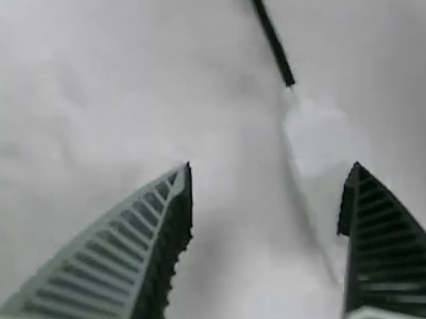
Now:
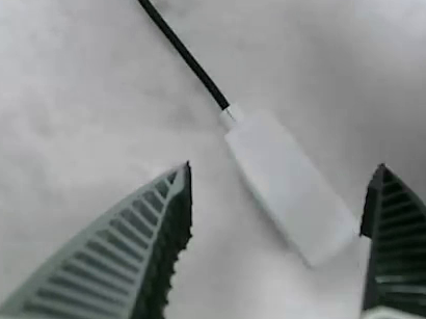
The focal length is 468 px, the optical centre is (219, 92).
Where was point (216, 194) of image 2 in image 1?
[269, 185]
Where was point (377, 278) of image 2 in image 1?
on the gripper
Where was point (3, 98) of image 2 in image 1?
[29, 55]
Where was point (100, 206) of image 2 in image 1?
[133, 186]
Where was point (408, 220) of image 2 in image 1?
on the gripper
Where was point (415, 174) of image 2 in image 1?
out of view
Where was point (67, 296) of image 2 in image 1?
on the gripper
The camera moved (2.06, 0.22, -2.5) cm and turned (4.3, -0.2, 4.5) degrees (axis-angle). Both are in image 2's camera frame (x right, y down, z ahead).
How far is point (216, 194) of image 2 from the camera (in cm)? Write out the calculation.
Match in image 1: (269, 185)
Lens distortion: small
Without the rotation = (269, 185) rotated by (-4.3, 0.2, -4.5) degrees = (280, 218)
Parallax in x = 280 - 216 = 64 px
Pixels from centre = 280 - 219 = 61 px
Depth = (focal length × move right - pixels from centre × move ahead) / parallax = (468 × 2.06 - 61 × (-2.5)) / 64 = (964.08 - (-152.5)) / 64 = 1116.58 / 64 = 17.4 cm
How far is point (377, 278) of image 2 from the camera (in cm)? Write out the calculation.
Match in image 1: it moves with the camera, so can't triangulate
Depth by eye ≈ 8.8 cm
